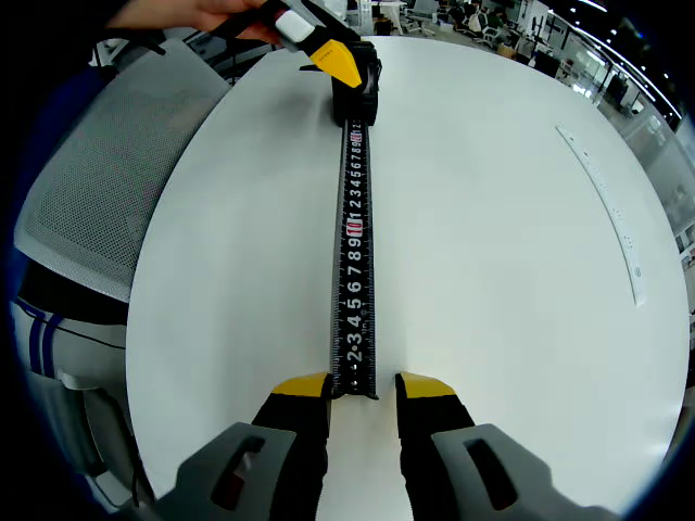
### Can I get the width of the tape measure? Reply in plain English.
To fit around the tape measure, the fingers should spread 0.023 m.

### How far into the scene is the tape measure, counting from the camera? Reply in plain English.
The z-distance from the camera to the tape measure is 0.118 m.

